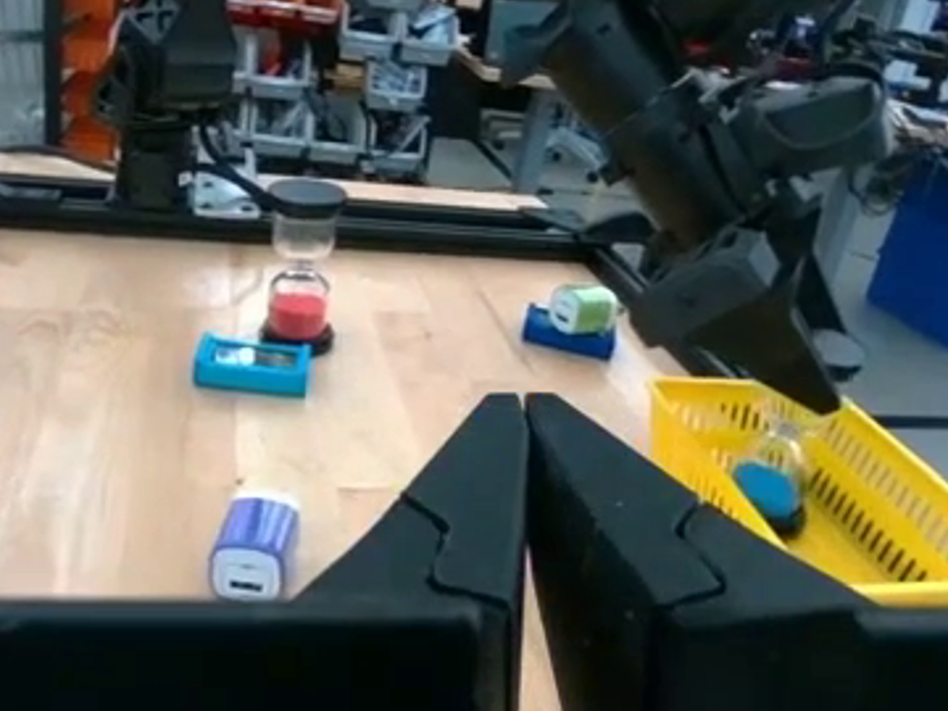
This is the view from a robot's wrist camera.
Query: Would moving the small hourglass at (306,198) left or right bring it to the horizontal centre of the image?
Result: right
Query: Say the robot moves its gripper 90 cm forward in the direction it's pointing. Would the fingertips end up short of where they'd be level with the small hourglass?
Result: no
